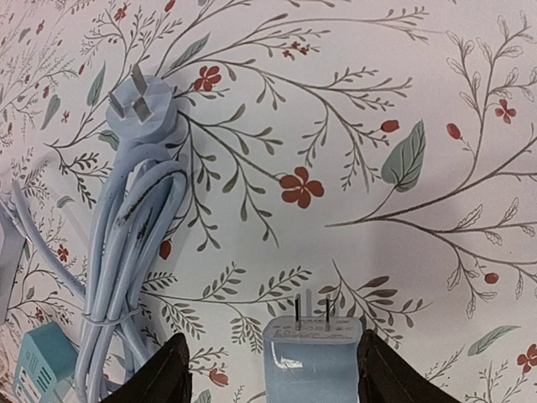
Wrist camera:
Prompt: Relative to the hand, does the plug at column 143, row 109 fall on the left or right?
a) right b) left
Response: b)

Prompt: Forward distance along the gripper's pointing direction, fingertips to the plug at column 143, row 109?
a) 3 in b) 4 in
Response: a)

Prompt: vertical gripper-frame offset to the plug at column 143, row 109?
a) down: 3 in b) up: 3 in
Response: b)

